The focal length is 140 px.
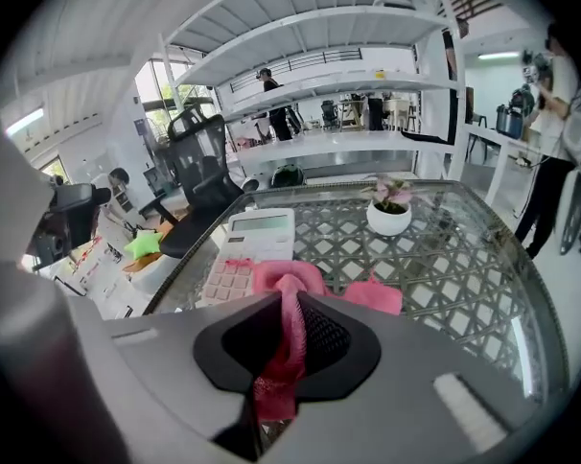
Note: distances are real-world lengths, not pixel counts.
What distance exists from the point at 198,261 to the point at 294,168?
3.897 ft

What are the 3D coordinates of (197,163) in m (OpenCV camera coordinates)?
(-0.661, -0.473, 0.852)

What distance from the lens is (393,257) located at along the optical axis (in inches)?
6.99

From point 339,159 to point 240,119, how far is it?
1.098 metres

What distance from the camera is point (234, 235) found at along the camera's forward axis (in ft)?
0.773

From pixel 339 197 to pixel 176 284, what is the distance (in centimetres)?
38.2

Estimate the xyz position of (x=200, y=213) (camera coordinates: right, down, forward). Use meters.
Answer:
(-0.642, -0.127, 0.936)

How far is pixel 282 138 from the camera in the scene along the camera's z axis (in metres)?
2.300

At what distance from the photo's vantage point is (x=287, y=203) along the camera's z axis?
35.8cm

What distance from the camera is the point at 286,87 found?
1.965 ft

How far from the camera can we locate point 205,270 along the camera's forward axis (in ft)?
0.802

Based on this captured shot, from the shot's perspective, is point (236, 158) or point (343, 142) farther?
point (236, 158)

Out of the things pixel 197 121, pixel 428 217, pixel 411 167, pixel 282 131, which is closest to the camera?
pixel 428 217

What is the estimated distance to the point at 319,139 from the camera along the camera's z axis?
1.016m

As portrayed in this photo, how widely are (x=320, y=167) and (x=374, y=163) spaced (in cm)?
57.1

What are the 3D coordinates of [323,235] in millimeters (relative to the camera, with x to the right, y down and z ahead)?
(58, 6, 248)

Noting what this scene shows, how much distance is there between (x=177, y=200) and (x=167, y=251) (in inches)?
91.61

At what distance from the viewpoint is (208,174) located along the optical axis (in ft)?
2.854

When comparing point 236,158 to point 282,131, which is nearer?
point 236,158

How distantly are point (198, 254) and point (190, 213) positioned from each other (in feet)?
3.090

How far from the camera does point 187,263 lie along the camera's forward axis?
25.9cm

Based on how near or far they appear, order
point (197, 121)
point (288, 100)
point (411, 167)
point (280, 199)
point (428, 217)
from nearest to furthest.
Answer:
point (428, 217) < point (280, 199) < point (197, 121) < point (288, 100) < point (411, 167)

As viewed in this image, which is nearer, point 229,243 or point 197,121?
point 229,243
